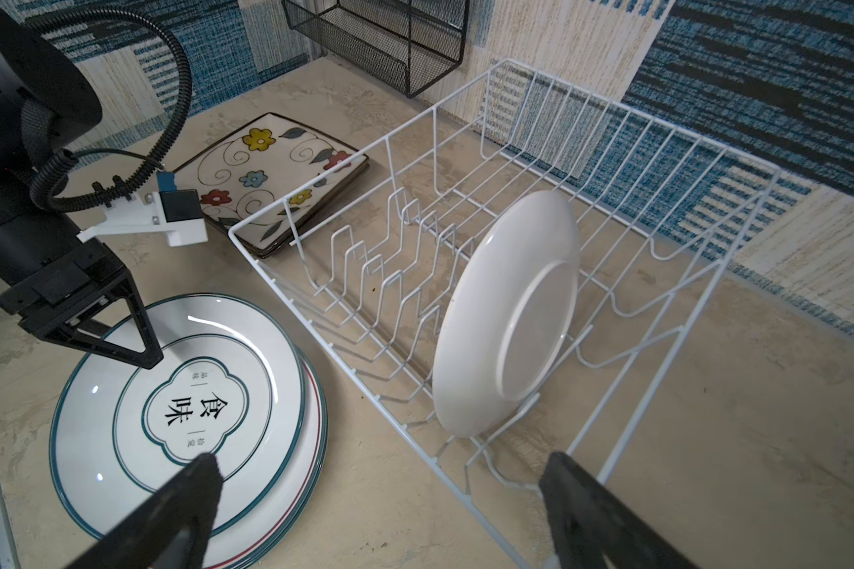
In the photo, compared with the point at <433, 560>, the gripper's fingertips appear higher.
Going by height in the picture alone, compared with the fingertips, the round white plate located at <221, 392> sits higher.
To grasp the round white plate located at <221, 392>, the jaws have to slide left.
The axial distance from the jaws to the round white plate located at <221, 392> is 190 millimeters.
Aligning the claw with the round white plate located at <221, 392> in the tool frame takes 156 millimeters left and 148 millimeters down.
